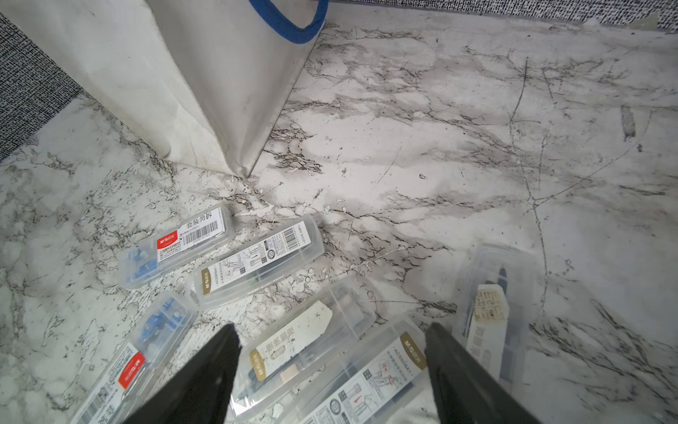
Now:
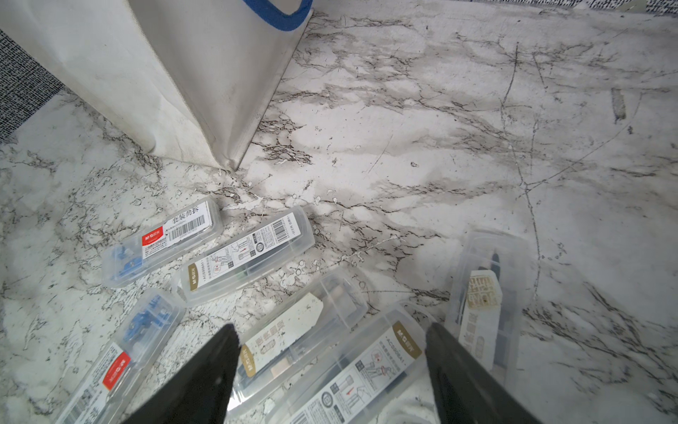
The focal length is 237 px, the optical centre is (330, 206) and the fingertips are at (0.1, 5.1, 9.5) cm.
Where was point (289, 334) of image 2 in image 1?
[299, 341]
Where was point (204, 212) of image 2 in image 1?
[217, 218]
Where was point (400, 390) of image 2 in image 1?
[407, 400]
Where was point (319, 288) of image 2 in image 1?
[328, 296]
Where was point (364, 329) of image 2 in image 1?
[372, 338]
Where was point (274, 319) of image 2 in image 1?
[284, 325]
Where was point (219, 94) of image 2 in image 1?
[234, 104]
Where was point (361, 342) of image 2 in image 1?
[368, 351]
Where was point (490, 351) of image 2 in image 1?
[496, 365]
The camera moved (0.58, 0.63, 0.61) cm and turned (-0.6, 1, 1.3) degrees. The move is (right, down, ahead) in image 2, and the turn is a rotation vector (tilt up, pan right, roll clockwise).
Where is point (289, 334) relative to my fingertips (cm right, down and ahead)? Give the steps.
In image 1: (299, 341)
Lens distortion: small
Without the rotation = (299, 341) rotated by (0.6, -1, -1.3) degrees = (298, 339)
Disparity in x = 298 - 289 = 9 px, too small to triangulate
Depth by eye ≈ 18.7 cm
Right of the camera ≈ -3.2 cm
Down from the camera ≈ 9.4 cm
Offset = (right, down, depth) - fingertips = (-3.2, 9.4, 18.7) - (0.1, 5.1, 9.5) = (-3.3, 4.3, 9.2) cm
Between the fingers? no
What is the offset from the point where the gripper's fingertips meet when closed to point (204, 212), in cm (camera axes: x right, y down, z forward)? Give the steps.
In image 1: (217, 218)
Lens distortion: small
Without the rotation = (217, 218) rotated by (0.6, -1, -1.3) degrees = (212, 218)
Disparity in x = 212 - 204 = 8 px, too small to triangulate
Depth by eye ≈ 24.9 cm
Right of the camera = (x - centre x) * depth / focal length = (204 - 330) * 24.9 / 237 = -13.2 cm
Down from the camera = (y - centre y) * depth / focal length = (212 - 206) * 24.9 / 237 = 0.6 cm
Offset = (right, down, depth) - fingertips = (-13.2, 0.6, 24.9) - (0.1, 5.1, 9.5) = (-13.3, -4.5, 15.4) cm
Between the fingers? no
